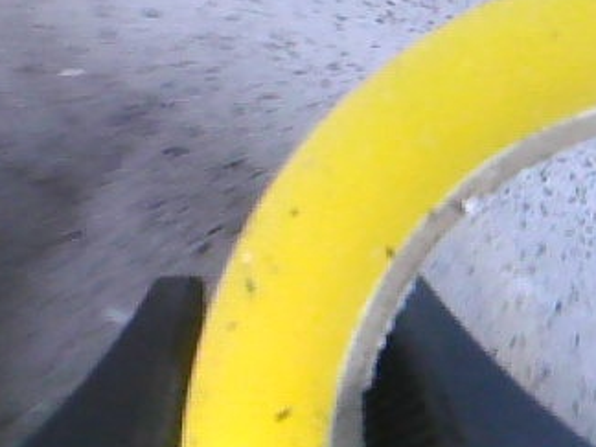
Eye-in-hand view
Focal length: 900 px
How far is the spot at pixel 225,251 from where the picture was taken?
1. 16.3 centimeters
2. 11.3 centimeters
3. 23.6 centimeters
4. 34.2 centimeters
3
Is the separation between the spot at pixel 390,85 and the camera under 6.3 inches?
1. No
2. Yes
2
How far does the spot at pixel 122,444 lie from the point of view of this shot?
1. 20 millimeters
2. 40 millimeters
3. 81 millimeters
3
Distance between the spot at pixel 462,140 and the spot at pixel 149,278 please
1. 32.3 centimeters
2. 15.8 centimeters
2
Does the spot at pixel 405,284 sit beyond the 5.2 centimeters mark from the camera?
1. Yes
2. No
1
